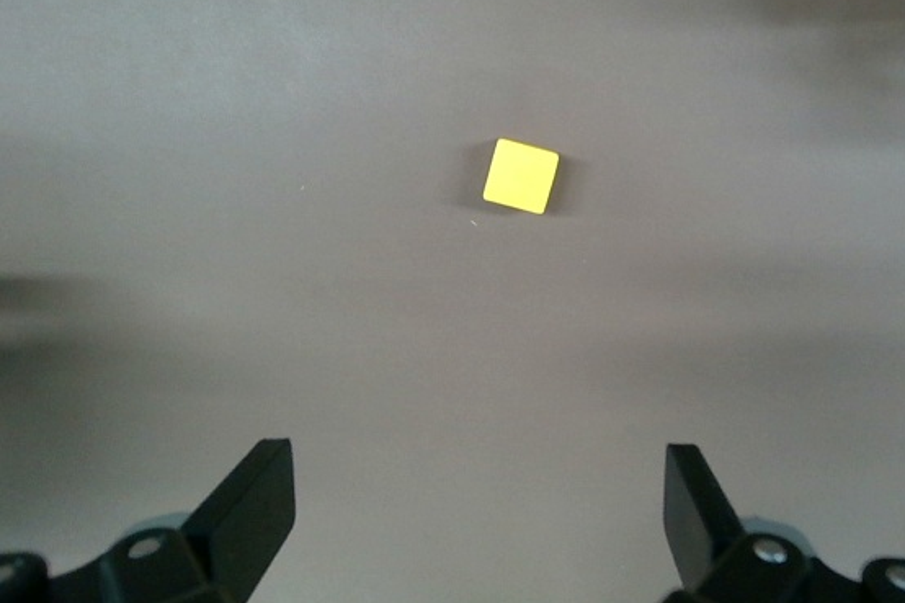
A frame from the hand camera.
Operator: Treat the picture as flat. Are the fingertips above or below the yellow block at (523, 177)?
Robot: Below.
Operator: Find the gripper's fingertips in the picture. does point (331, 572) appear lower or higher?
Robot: Lower.
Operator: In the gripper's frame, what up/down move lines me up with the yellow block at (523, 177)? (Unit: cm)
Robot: 6 cm up.
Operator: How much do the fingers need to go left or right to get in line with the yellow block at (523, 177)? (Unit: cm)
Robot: 1 cm to the right.
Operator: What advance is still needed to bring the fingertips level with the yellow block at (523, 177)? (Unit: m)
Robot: 0.34 m.
